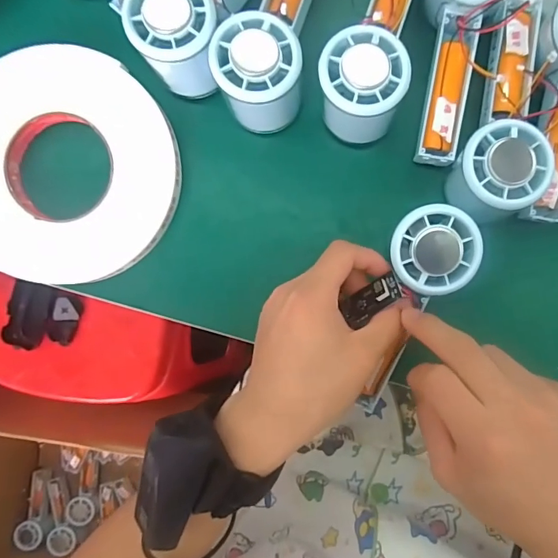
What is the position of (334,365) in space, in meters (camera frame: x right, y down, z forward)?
(0.034, 0.051, 0.257)

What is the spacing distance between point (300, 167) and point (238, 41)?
9.4 centimetres

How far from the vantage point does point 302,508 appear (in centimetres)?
37.6

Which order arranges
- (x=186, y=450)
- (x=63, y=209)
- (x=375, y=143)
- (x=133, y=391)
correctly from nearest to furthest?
(x=186, y=450), (x=375, y=143), (x=63, y=209), (x=133, y=391)

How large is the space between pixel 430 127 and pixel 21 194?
31.1 cm

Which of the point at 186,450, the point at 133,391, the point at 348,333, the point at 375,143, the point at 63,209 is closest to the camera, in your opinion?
the point at 186,450

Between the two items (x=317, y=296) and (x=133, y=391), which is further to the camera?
(x=133, y=391)

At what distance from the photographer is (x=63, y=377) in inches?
27.23

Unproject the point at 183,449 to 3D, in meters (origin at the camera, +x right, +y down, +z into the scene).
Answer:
(-0.048, 0.089, 0.237)

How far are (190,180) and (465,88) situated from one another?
0.213m

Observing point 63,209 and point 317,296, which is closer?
point 317,296

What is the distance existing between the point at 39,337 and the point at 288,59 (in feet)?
1.879

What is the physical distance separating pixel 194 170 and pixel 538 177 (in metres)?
0.247

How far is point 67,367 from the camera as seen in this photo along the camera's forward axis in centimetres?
68.9

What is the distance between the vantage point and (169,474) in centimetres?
23.8

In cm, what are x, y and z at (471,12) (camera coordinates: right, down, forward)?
(12.6, -17.3, 27.9)

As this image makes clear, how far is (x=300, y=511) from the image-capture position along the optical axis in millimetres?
375

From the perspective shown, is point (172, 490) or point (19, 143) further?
point (19, 143)

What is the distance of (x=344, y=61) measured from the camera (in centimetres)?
28.0

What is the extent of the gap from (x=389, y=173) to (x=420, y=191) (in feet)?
0.092

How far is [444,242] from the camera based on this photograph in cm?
26.8

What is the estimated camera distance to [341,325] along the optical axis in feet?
0.860

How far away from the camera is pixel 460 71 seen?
29.6cm
